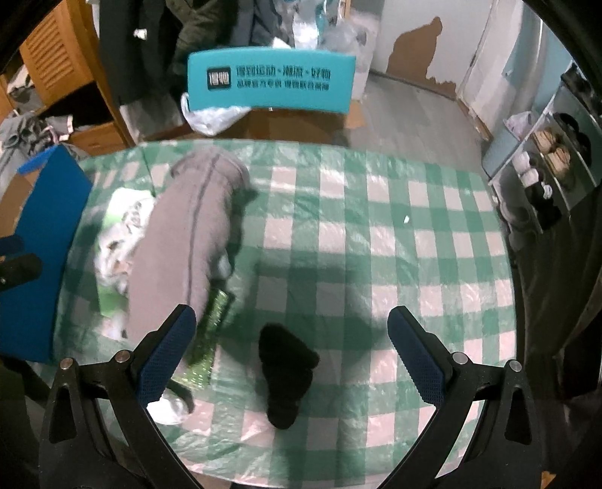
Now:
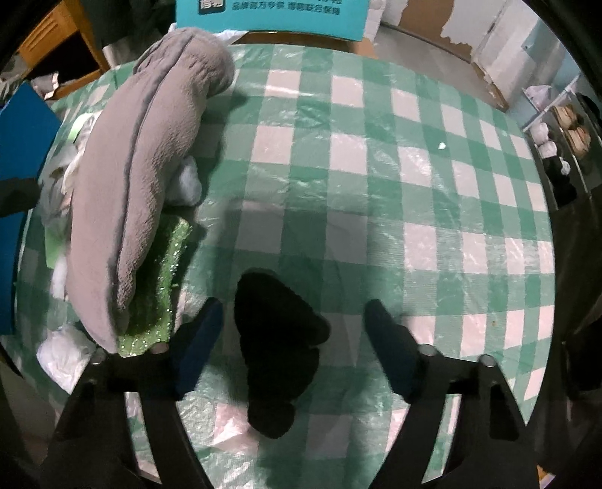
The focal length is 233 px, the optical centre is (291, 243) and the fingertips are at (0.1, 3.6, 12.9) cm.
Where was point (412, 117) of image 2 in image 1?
[382, 199]
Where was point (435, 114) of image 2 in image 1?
[403, 191]
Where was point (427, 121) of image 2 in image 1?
[395, 200]
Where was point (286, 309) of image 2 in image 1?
[292, 346]
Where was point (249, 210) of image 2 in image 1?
[263, 283]
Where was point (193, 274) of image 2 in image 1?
[227, 326]
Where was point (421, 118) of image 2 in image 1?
[390, 198]
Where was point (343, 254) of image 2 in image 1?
[328, 310]
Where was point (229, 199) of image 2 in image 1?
[249, 275]
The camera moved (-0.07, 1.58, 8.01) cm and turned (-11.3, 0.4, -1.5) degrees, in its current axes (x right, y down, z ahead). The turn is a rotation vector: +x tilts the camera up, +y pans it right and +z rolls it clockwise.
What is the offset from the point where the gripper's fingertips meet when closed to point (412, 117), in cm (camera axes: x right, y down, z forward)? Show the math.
In image 1: (382, 199)
Lens distortion: too large to triangulate
Depth by eye ≈ 17.3 cm
Right of the camera ≈ 11.3 cm
Down from the camera ≈ -11.9 cm
Offset = (right, down, depth) - fingertips = (11.3, -11.9, 17.3) - (0.1, 3.6, 12.9) = (11.2, -15.5, 4.4) cm
Would closing now pinch that exact spot? no
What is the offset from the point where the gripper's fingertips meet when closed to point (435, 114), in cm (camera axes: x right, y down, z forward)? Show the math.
In image 1: (403, 191)
Lens distortion: too large to triangulate
Depth by eye ≈ 17.3 cm
Right of the camera ≈ 14.5 cm
Down from the camera ≈ -13.0 cm
Offset = (right, down, depth) - fingertips = (14.5, -13.0, 17.3) - (0.1, 3.6, 12.9) = (14.4, -16.6, 4.4) cm
Would closing now pinch that exact spot? no
